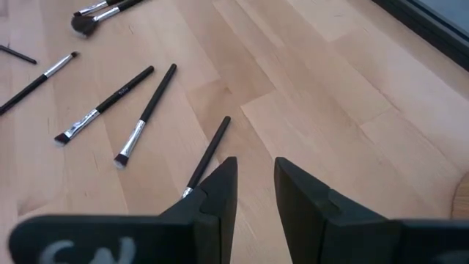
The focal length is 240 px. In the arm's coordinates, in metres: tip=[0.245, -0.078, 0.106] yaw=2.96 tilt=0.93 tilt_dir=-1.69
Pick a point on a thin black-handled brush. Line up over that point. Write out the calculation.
Thin black-handled brush: pixel (121, 160)
Spot straight below the gripper: (257, 224)
Error right in the picture: about -0.132 m
Error up in the picture: about 0.059 m
Picture right, in the arm's axes = (cos(yaw), sin(yaw)) = (cos(2.96), sin(2.96)) = (-0.984, 0.181)
Picture up, in the arm's axes = (-sin(yaw), cos(yaw)) = (-0.181, -0.984)
Move = error right * picture right + error up * picture up = -0.132 * (-0.984, 0.181) + 0.059 * (-0.181, -0.984) = (0.119, -0.082) m
Goal = tip + move = (0.245, -0.078) + (0.119, -0.082) = (0.364, -0.160) m
Distance to move = sqrt(0.119^2 + (-0.082)^2) = 0.145 m
Already lined up (within 0.02 m)? 0.145 >= 0.02, so no
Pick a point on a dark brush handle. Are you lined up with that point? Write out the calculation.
Dark brush handle: pixel (135, 81)
Spot straight below the gripper: (257, 224)
Error right in the picture: about -0.137 m
Error up in the picture: about 0.159 m
Picture right, in the arm's axes = (cos(yaw), sin(yaw)) = (cos(2.96), sin(2.96)) = (-0.984, 0.181)
Picture up, in the arm's axes = (-sin(yaw), cos(yaw)) = (-0.181, -0.984)
Move = error right * picture right + error up * picture up = -0.137 * (-0.984, 0.181) + 0.159 * (-0.181, -0.984) = (0.106, -0.181) m
Goal = tip + move = (0.245, -0.078) + (0.106, -0.181) = (0.351, -0.259) m
Distance to move = sqrt(0.106^2 + (-0.181)^2) = 0.210 m
Lined up (within 0.02 m)? 0.210 >= 0.02, so no
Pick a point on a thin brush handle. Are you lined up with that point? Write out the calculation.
Thin brush handle: pixel (162, 87)
Spot straight below the gripper: (257, 224)
Error right in the picture: about -0.103 m
Error up in the picture: about 0.148 m
Picture right, in the arm's axes = (cos(yaw), sin(yaw)) = (cos(2.96), sin(2.96)) = (-0.984, 0.181)
Picture up, in the arm's axes = (-sin(yaw), cos(yaw)) = (-0.181, -0.984)
Move = error right * picture right + error up * picture up = -0.103 * (-0.984, 0.181) + 0.148 * (-0.181, -0.984) = (0.075, -0.164) m
Goal = tip + move = (0.245, -0.078) + (0.075, -0.164) = (0.320, -0.242) m
Distance to move = sqrt(0.075^2 + (-0.164)^2) = 0.180 m
Lined up (within 0.02 m)? 0.180 >= 0.02, so no
